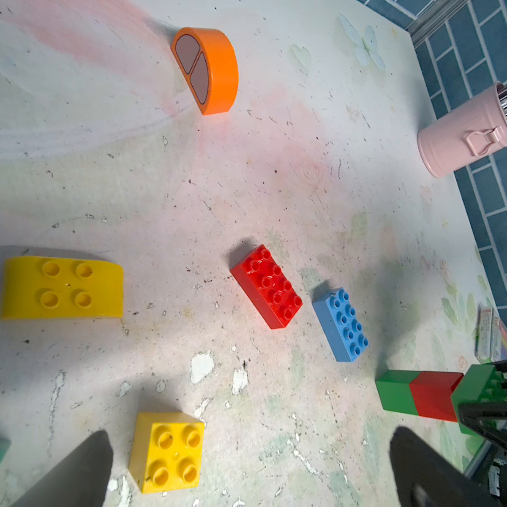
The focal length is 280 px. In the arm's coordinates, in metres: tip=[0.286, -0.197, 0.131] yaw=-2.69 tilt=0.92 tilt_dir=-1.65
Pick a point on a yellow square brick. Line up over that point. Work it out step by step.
Yellow square brick: pixel (167, 451)
Going straight down, the gripper lands at: (151, 396)
Error right in the image ≈ -0.001 m
Error up in the image ≈ -0.022 m
Image right, in the arm's axes = (cos(yaw), sin(yaw)) = (cos(-2.69), sin(-2.69)) = (-0.900, -0.436)
Image up, in the arm's axes = (-sin(yaw), cos(yaw)) = (0.436, -0.900)
Move = error right × image right + error up × image up = -0.001 × (-0.900, -0.436) + (-0.022) × (0.436, -0.900) = (-0.009, 0.020) m
New position = tip + move = (0.286, -0.197) + (-0.009, 0.020) = (0.277, -0.177) m
Distance to move = √((-0.009)² + 0.020²) = 0.022 m
Already lined up (within 0.02 m)? 0.022 ≥ 0.02, so no
